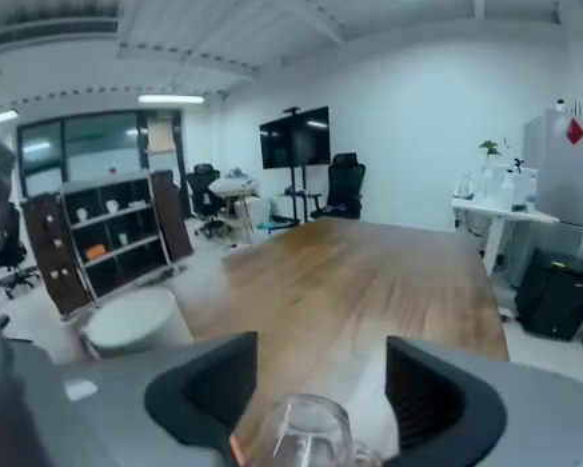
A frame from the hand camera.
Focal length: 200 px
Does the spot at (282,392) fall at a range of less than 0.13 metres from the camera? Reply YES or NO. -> NO
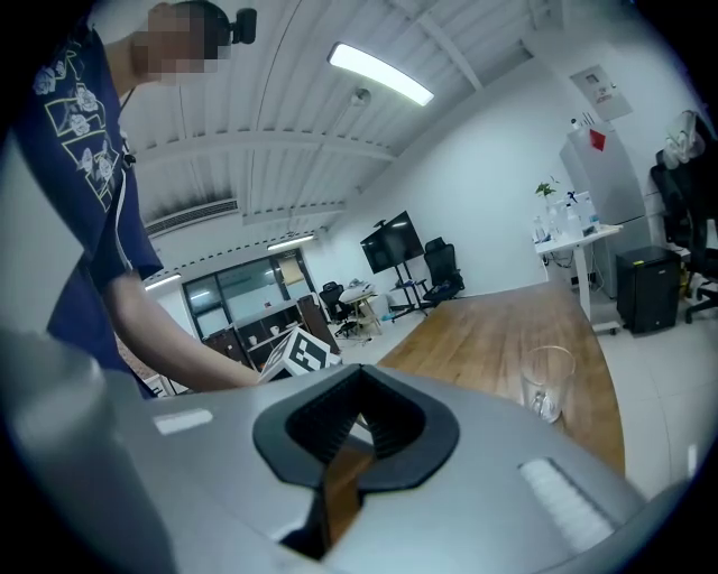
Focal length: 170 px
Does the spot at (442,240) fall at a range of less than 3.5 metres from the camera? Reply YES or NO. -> YES
